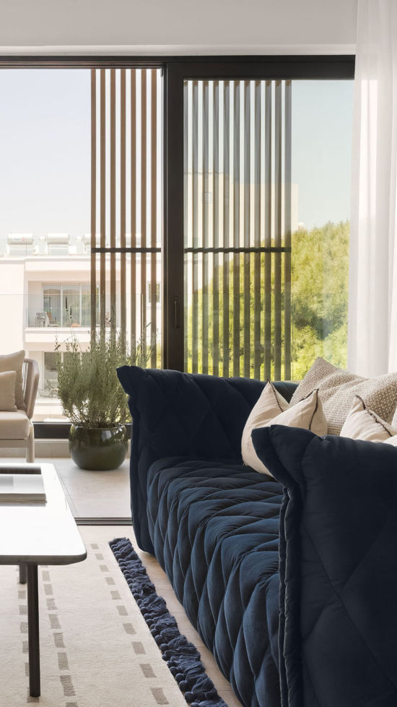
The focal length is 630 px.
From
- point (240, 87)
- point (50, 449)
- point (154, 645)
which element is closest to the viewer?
point (154, 645)

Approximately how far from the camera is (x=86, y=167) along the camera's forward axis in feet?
16.0

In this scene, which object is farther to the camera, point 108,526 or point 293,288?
point 293,288

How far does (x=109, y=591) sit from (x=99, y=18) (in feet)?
10.9

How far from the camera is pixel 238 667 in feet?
4.81

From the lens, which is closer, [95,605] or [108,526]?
[95,605]

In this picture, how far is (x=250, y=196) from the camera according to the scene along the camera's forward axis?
4.09 meters

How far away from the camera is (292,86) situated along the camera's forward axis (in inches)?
160

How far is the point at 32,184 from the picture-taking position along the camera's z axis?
7.45 metres

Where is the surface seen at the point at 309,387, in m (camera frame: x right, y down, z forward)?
(0.46, 0.14, 2.61)

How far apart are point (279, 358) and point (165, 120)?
1.72 meters

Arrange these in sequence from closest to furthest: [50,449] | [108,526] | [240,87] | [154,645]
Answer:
[154,645]
[108,526]
[240,87]
[50,449]

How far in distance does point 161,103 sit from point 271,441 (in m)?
3.90

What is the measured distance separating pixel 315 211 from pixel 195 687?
123 inches

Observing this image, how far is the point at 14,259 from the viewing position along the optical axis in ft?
18.6

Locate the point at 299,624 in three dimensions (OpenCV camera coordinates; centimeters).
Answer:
(17, 46, 108)

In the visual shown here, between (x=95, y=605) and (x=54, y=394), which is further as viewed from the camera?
(x=54, y=394)

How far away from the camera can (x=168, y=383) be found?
2.82m

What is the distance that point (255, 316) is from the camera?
4.11m

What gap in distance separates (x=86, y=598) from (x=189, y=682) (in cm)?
71

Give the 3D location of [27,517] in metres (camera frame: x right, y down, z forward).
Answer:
(-0.50, 0.48, 1.85)

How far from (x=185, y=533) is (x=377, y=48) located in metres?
3.21

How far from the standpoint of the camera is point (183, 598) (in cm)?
204
